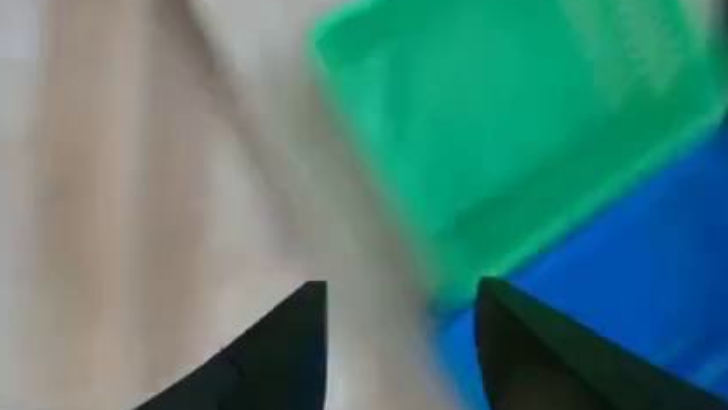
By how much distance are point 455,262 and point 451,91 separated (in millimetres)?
86

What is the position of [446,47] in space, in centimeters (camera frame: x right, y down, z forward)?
(4.1, -7.8, 28.1)

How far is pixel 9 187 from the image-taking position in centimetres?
26.5

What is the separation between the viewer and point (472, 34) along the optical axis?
0.934 ft

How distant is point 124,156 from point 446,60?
0.168 metres

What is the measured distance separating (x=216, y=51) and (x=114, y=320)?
147 mm

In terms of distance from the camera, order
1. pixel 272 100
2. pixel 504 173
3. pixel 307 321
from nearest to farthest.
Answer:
pixel 307 321
pixel 272 100
pixel 504 173

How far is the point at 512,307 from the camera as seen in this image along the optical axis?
0.296 ft

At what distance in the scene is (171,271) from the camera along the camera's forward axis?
28.7 cm

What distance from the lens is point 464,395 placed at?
11.39 inches

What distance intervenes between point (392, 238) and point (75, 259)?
0.516ft

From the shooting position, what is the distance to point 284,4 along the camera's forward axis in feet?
0.844

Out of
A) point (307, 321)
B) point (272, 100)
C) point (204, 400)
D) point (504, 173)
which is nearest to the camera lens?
point (204, 400)

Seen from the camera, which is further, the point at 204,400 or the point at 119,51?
the point at 119,51

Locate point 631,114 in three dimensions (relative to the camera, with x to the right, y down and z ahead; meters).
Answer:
(0.144, -0.049, 0.306)

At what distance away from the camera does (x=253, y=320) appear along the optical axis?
0.982ft

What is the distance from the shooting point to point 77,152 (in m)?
0.273

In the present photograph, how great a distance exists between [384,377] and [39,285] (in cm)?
18.7

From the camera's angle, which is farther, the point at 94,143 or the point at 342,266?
the point at 342,266

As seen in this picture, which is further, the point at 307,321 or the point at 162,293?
the point at 162,293

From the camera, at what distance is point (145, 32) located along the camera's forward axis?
28.1cm

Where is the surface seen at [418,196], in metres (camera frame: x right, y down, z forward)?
(0.027, -0.004, 0.280)

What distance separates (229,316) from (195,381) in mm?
241
